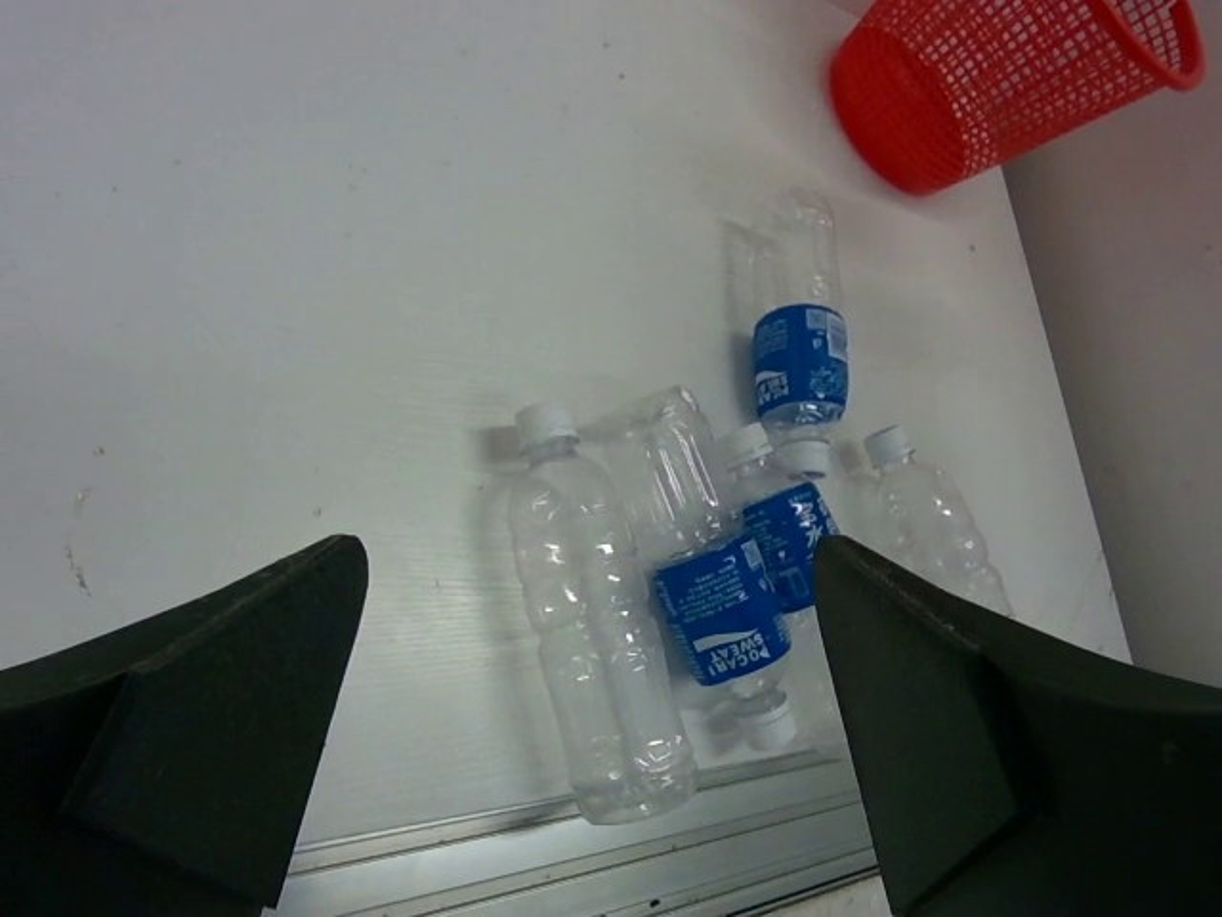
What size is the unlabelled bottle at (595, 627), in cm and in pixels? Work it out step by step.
True size ≈ 20.8 cm
Opposite edges: (538, 406), (644, 816)
Apparent size = √((644 − 538)² + (816 − 406)²) = 423 px
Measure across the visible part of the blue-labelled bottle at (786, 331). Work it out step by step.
True size ≈ 6.2 cm
Opposite edges: (753, 333), (847, 330)
Apparent size = √((847 − 753)² + (333 − 330)²) = 94 px
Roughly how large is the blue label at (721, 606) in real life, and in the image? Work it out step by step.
True size ≈ 6.8 cm
Opposite edges: (701, 555), (748, 674)
Apparent size = √((748 − 701)² + (674 − 555)²) = 128 px
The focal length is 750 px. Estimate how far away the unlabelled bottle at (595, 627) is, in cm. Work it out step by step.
Depth = focal length × true size ÷ apparent size = 750 × 20.8 ÷ 423 = 36.9 cm
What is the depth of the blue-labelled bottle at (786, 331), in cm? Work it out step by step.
Depth = focal length × true size ÷ apparent size = 750 × 6.2 ÷ 94 = 49.5 cm
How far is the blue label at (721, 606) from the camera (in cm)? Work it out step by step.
Depth = focal length × true size ÷ apparent size = 750 × 6.8 ÷ 128 = 39.8 cm
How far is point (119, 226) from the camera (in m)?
0.339
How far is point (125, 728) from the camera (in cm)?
7.7
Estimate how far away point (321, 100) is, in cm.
41.1
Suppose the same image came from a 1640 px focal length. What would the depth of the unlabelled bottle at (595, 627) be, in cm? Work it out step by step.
Depth = focal length × true size ÷ apparent size = 1640 × 20.8 ÷ 423 = 80.6 cm
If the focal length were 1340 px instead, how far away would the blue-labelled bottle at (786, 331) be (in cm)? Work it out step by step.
Depth = focal length × true size ÷ apparent size = 1340 × 6.2 ÷ 94 = 88.4 cm
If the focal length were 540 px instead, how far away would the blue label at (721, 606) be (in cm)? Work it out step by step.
Depth = focal length × true size ÷ apparent size = 540 × 6.8 ÷ 128 = 28.7 cm
